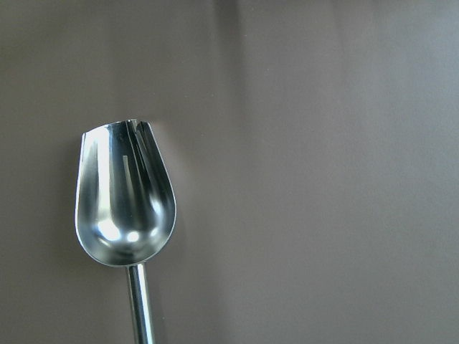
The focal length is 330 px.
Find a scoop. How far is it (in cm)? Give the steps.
Pixel: (125, 208)
Opposite edges: (76, 231), (172, 231)
Apparent span = 172 − 76 = 96 px
Real span ≈ 8.8 cm
Distance = focal length × real span ÷ apparent span = 330 × 8.8 ÷ 96 = 30.3 cm
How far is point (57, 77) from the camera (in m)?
0.353
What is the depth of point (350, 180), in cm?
33.7
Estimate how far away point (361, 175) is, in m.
0.337
